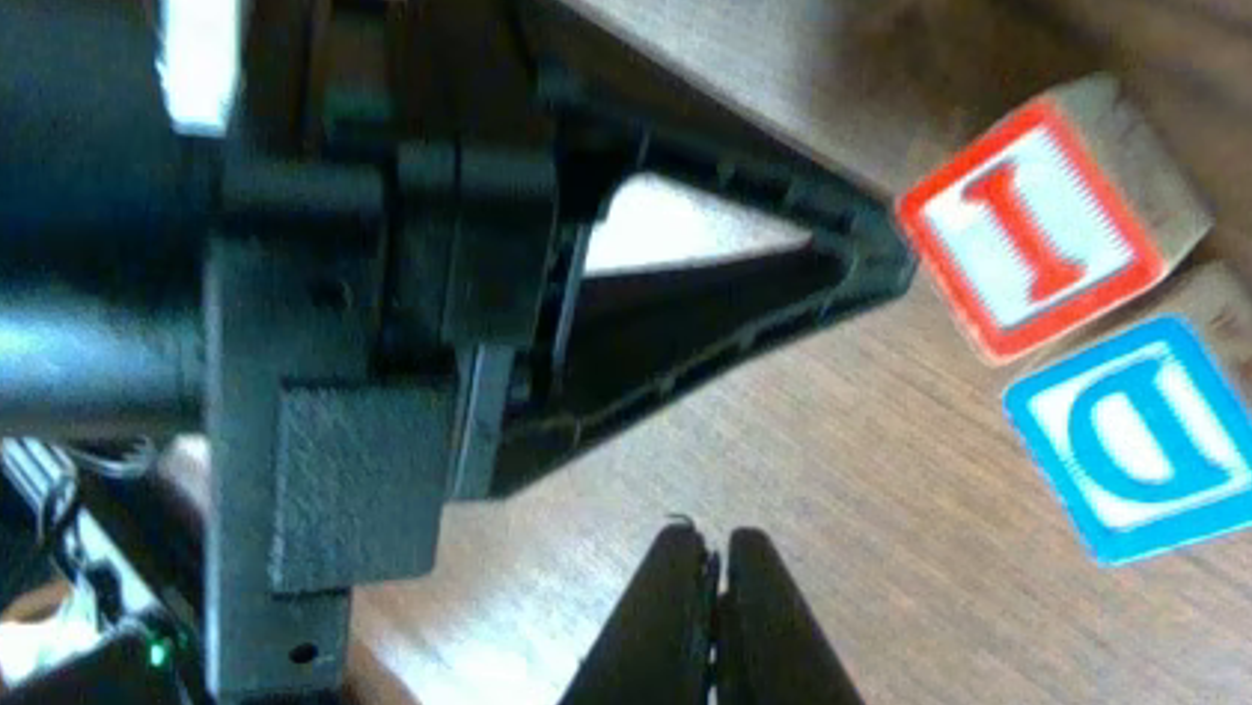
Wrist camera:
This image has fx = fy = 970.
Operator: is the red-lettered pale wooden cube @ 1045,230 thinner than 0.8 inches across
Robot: no
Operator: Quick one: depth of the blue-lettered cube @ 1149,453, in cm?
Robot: ~12.9 centimetres
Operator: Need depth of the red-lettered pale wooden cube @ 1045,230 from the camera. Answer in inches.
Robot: ~5.2 inches
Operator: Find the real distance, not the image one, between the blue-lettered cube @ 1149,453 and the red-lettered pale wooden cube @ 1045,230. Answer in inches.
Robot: ~1.3 inches
